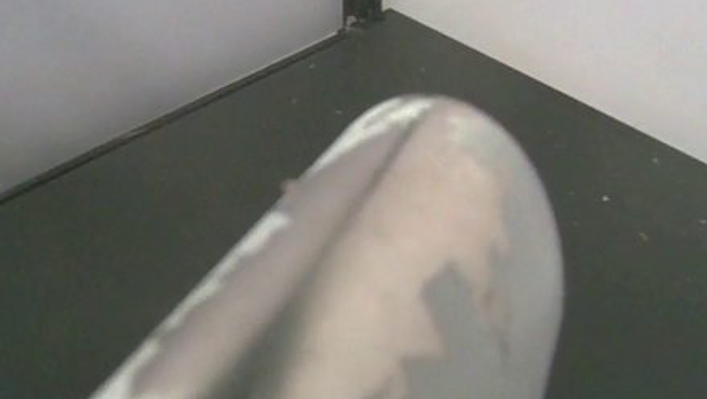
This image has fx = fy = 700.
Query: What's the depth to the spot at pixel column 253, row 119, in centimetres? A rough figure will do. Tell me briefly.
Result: Approximately 55 centimetres.
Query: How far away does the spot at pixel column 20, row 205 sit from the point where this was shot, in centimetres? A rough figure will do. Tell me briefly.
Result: Depth: 48 centimetres.
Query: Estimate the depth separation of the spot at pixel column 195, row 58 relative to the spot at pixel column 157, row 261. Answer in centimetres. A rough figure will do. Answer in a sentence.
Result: The spot at pixel column 195, row 58 sits 19 centimetres further back.
